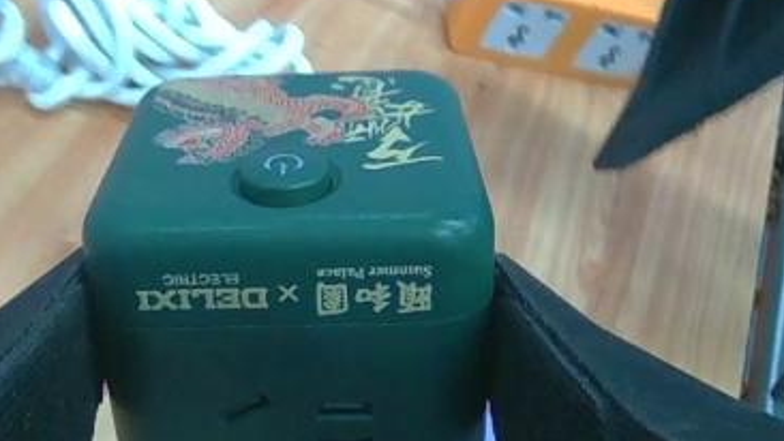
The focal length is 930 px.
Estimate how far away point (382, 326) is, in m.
0.123
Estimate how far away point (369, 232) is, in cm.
11.8
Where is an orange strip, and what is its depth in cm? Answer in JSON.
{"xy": [558, 13], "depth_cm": 43.1}
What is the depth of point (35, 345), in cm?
10.4
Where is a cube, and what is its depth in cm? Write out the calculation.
Location: (296, 268)
Opposite edges: (91, 300), (491, 300)
Apparent size = 491 - 91 = 400 px
Actual size ≈ 5.4 cm
Distance from the camera = focal length × actual size / apparent size = 930 × 5.4 / 400 = 12.6 cm
